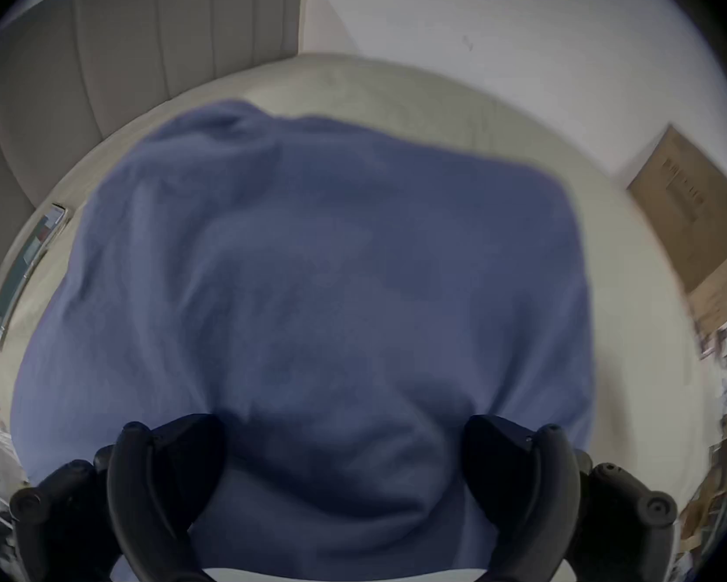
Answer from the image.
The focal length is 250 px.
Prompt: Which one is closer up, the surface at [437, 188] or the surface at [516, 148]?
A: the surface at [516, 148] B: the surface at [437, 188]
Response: B

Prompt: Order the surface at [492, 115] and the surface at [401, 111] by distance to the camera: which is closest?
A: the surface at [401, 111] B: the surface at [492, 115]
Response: A

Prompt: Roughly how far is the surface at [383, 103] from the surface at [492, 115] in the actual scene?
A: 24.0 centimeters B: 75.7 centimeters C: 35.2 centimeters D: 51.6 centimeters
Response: A

